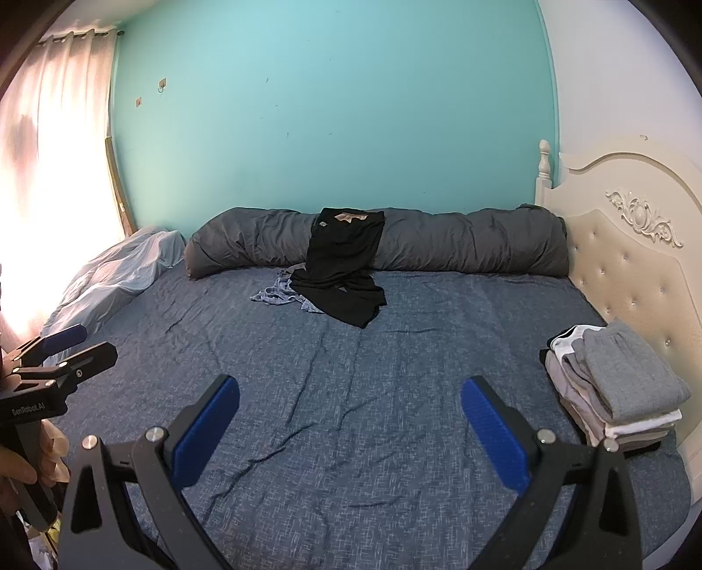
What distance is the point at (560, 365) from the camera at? 18.2 in
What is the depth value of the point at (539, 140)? 36.2 in
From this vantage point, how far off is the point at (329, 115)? 42.5 in
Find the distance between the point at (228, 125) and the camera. 44.7 in
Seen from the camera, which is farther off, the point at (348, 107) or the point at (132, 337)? The point at (348, 107)
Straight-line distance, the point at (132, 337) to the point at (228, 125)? 46.1 in
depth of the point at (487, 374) 23.1 in
